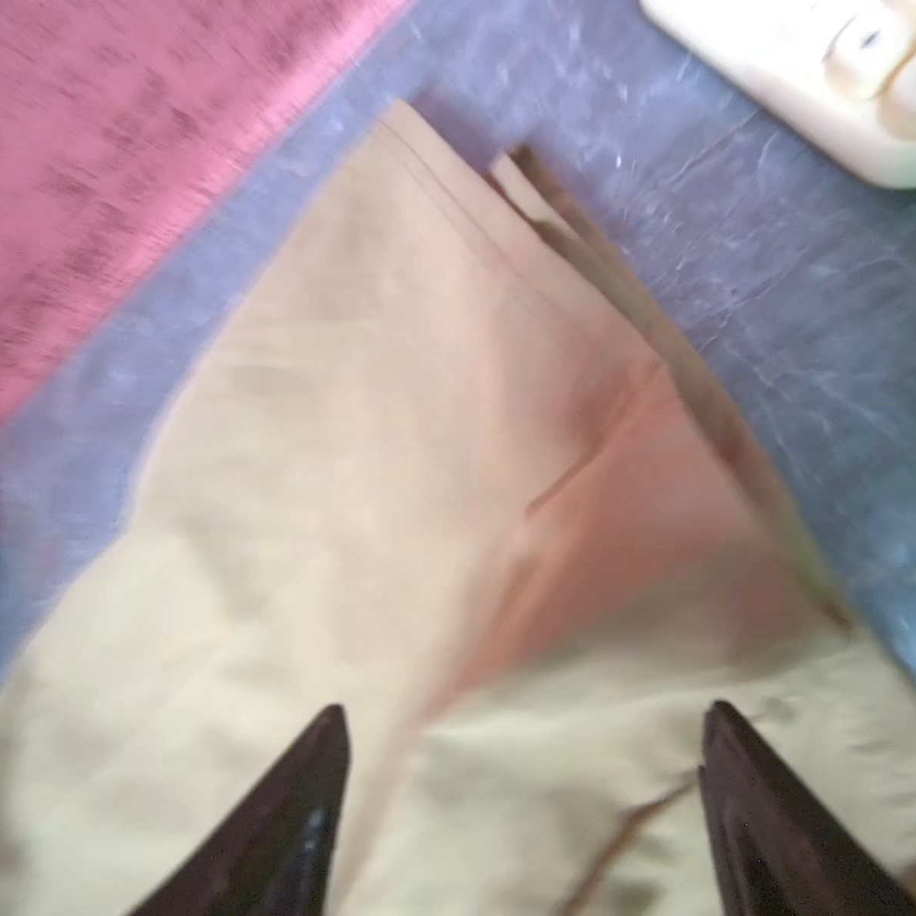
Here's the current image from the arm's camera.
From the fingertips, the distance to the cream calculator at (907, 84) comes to 0.18 m.
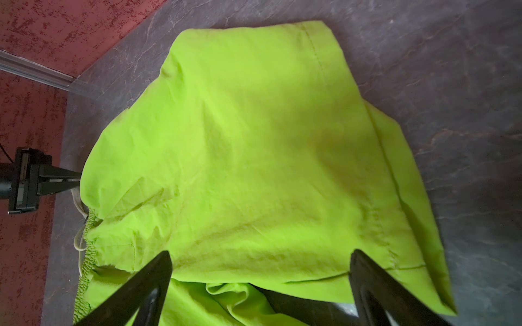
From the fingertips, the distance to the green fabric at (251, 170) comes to 0.10 m.
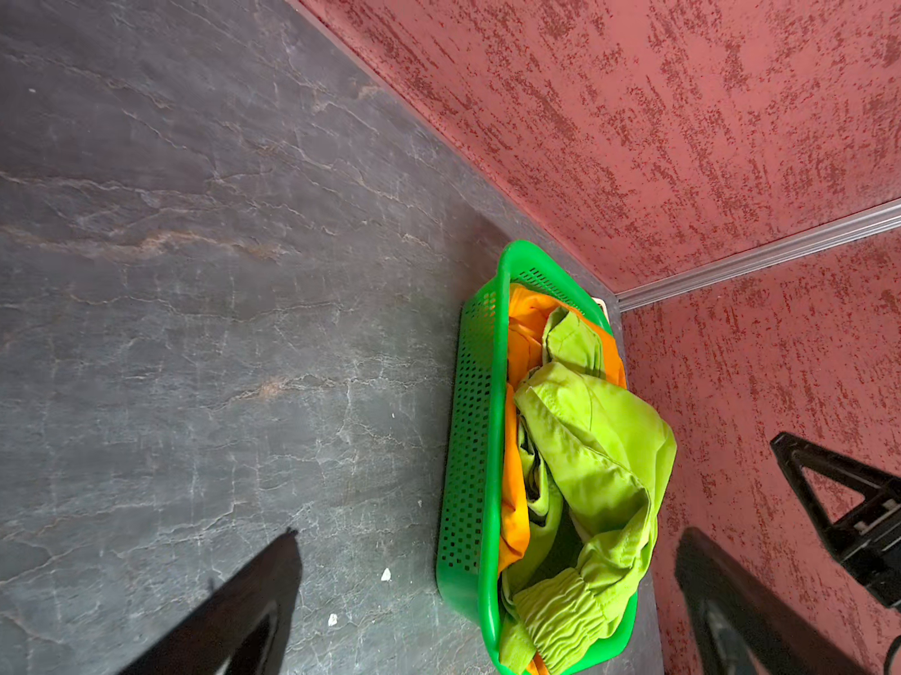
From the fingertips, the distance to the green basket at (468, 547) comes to 0.25 m.
